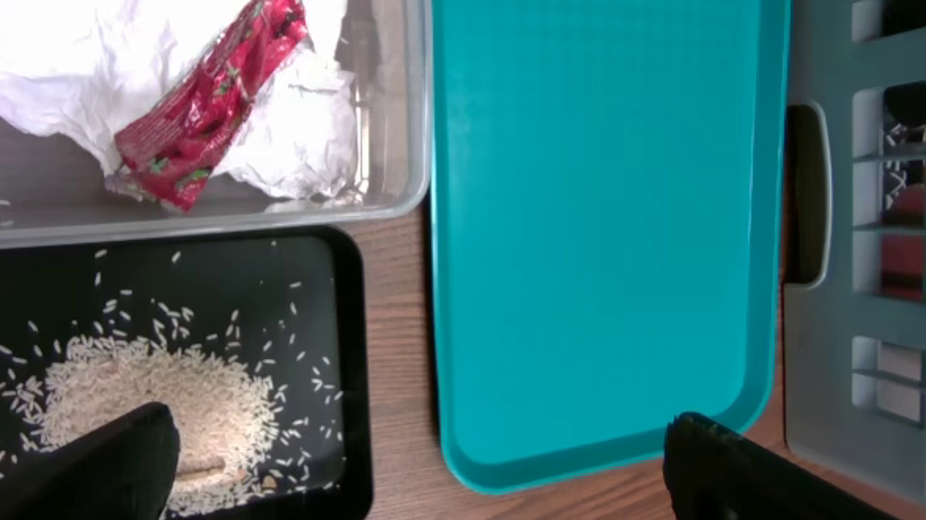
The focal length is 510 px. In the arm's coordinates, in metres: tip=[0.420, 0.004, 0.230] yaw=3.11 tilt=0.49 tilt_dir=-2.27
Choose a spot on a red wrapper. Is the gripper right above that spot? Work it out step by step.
Red wrapper: pixel (175, 144)
Going straight down, the gripper lands at: (302, 275)
Gap right in the image ≈ -0.063 m
Gap up in the image ≈ 0.071 m
Image right, in the arm's axes = (cos(yaw), sin(yaw)) = (cos(3.11), sin(3.11)) = (-1.000, 0.032)
Image up, in the arm's axes = (-sin(yaw), cos(yaw)) = (-0.032, -1.000)
Move = gap right · image right + gap up · image up = -0.063 · (-1.000, 0.032) + 0.071 · (-0.032, -1.000) = (0.061, -0.073) m
New position = tip + move = (0.420, 0.004) + (0.061, -0.073) = (0.481, -0.069) m
Length of the move = √(0.061² + (-0.073)²) = 0.095 m
Lined up (within 0.02 m)? 0.095 ≥ 0.02, so no
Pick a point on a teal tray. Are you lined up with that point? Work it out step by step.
Teal tray: pixel (608, 65)
Going straight down, the gripper lands at: (302, 275)
Gap right in the image ≈ 0.217 m
Gap up in the image ≈ 0.149 m
Image right, in the arm's axes = (cos(yaw), sin(yaw)) = (cos(3.11), sin(3.11)) = (-1.000, 0.032)
Image up, in the arm's axes = (-sin(yaw), cos(yaw)) = (-0.032, -1.000)
Move = gap right · image right + gap up · image up = 0.217 · (-1.000, 0.032) + 0.149 · (-0.032, -1.000) = (-0.222, -0.142) m
New position = tip + move = (0.420, 0.004) + (-0.222, -0.142) = (0.198, -0.138) m
Length of the move = √((-0.222)² + (-0.142)²) = 0.264 m
Lined up (within 0.02 m)? 0.264 ≥ 0.02, so no
